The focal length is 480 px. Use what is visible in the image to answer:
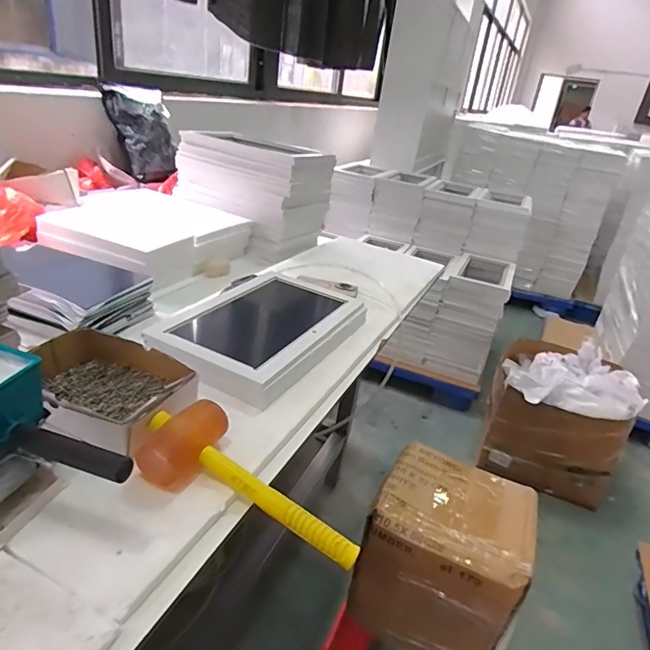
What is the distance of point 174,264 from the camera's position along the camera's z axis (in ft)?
3.722

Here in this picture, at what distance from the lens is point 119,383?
2.505ft

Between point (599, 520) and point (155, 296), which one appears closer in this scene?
point (155, 296)

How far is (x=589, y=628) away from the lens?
1343 mm

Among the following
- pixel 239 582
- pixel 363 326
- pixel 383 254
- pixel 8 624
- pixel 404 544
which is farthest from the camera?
pixel 383 254

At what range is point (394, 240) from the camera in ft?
8.476

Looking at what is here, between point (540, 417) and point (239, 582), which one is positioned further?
point (540, 417)

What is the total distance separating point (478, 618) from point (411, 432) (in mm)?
1291

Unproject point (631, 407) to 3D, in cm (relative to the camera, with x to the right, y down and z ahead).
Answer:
(108.1, 29.0, 169.3)

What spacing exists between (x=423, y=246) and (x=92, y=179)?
1.637m

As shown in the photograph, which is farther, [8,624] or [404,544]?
[404,544]

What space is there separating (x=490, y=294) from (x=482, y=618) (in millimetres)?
1512

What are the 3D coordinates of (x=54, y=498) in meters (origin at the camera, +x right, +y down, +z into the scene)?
(-0.318, 0.204, 0.566)

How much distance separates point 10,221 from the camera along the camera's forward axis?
3.836 ft

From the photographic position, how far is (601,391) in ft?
5.884

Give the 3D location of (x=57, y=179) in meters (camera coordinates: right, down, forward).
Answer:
(-0.758, -0.412, 1.362)

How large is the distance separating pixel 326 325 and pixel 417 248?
5.606 feet

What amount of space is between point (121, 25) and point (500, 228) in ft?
5.893

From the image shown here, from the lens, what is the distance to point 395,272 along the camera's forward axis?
1563mm

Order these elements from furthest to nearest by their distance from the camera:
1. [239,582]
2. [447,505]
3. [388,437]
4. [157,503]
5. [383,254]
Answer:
[388,437]
[383,254]
[239,582]
[447,505]
[157,503]

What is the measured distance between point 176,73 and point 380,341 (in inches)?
65.09

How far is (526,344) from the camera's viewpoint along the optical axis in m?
2.137

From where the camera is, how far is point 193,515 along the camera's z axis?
22.74 inches
